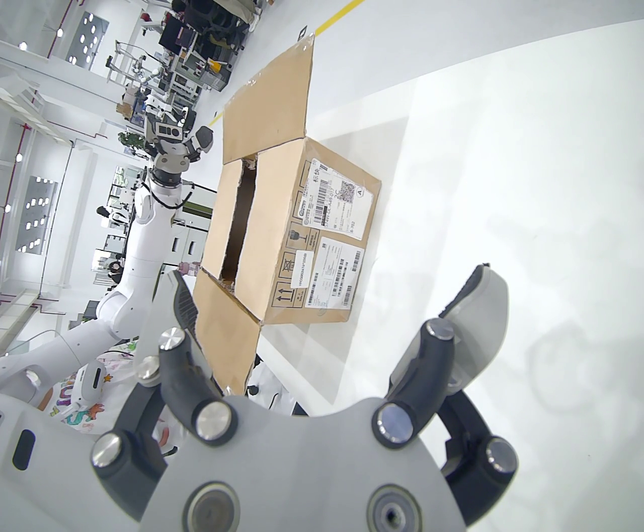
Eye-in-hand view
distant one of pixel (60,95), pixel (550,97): Pixel (60,95).
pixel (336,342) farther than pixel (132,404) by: 34.0cm.
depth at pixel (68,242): 534.4cm.
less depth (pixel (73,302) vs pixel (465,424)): Pixel (465,424).
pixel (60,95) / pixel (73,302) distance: 443.7cm.
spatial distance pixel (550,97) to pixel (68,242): 784.3cm.
